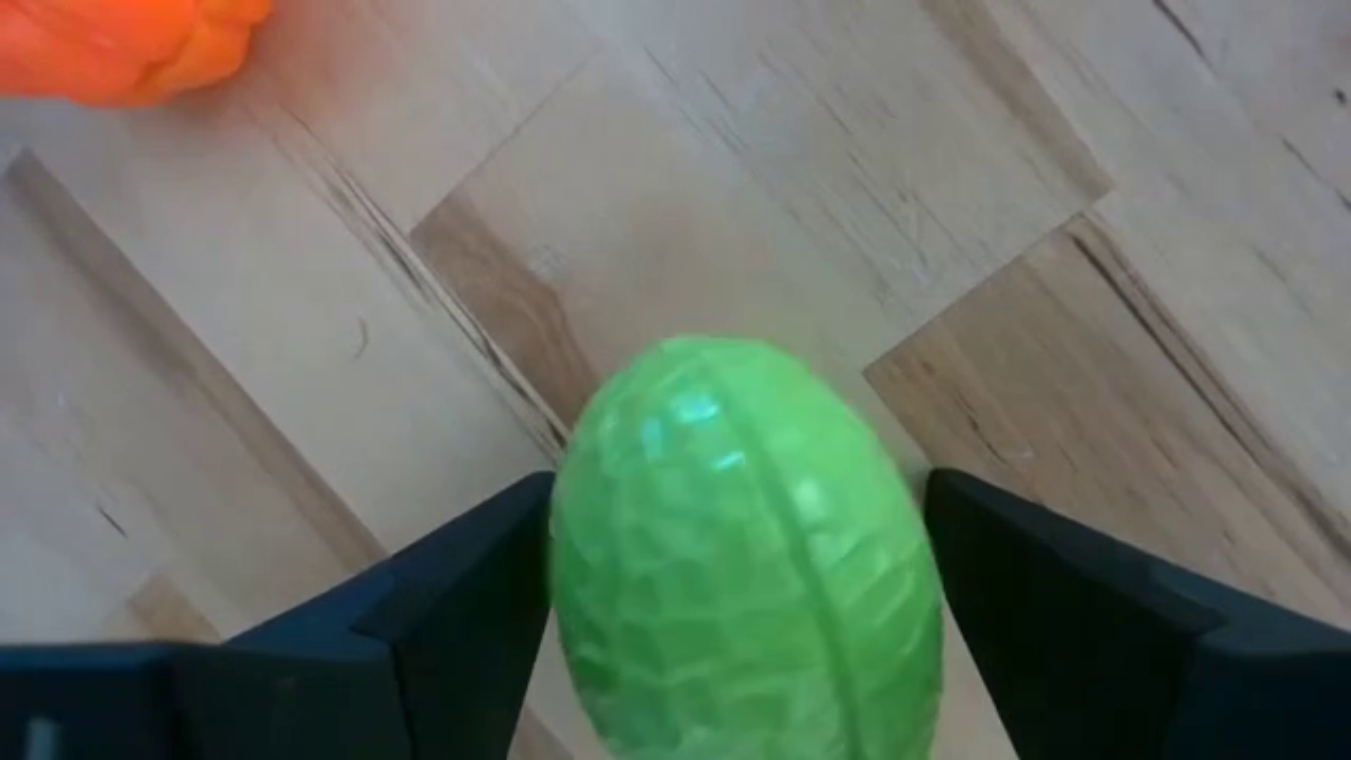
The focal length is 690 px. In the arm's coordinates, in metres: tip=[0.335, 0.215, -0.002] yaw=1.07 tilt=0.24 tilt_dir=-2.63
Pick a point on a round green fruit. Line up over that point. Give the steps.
Round green fruit: at (744, 554)
Where the gripper would land: (749, 499)
Error right in the picture ≈ 0.002 m
Error up in the picture ≈ 0.006 m (measured parallel to the ground, though from here the point appears below the landing spot)
Picture right, in the arm's axes = (cos(yaw), sin(yaw)) = (cos(1.07), sin(1.07)) = (0.480, 0.877)
Picture up, in the arm's axes = (-sin(yaw), cos(yaw)) = (-0.877, 0.480)
Move = error right · picture right + error up · picture up = 0.002 · (0.480, 0.877) + 0.006 · (-0.877, 0.480) = (-0.004, 0.005) m
Goal = tip + move = (0.335, 0.215) + (-0.004, 0.005) = (0.331, 0.220) m
Length of the move = √((-0.004)² + 0.005²) = 0.006 m
Lined up before the move (within 0.02 m)? 0.006 < 0.02, so yes
